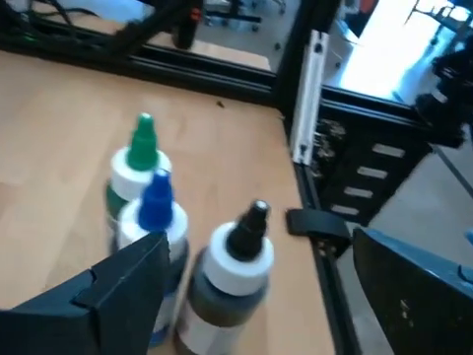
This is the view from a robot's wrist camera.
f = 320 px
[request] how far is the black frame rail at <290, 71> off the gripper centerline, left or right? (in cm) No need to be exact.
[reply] right: 6
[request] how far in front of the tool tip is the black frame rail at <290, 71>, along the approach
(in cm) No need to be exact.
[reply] 32
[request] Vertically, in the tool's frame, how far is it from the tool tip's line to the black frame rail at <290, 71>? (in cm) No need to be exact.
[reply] up: 5
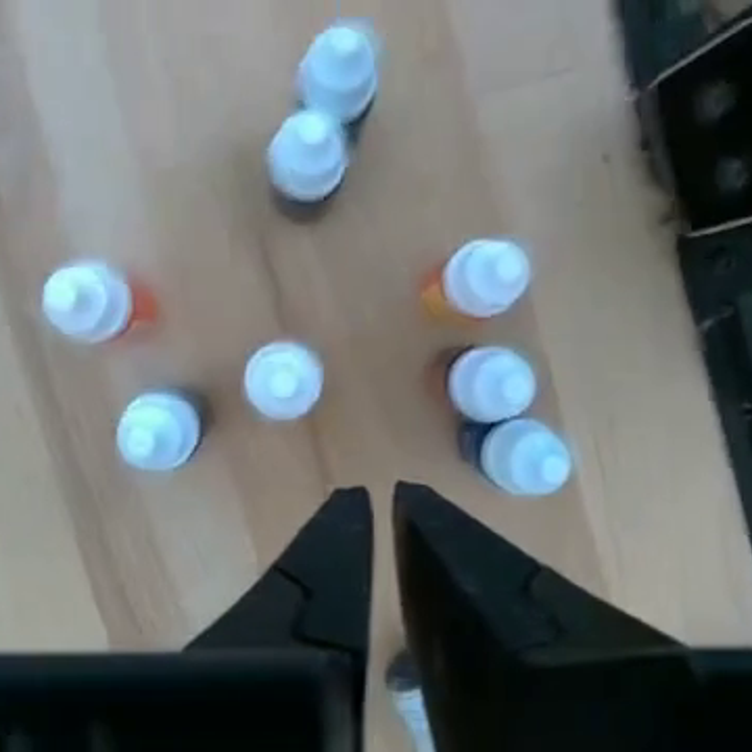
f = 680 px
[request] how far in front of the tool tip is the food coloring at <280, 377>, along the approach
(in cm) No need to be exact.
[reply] 4
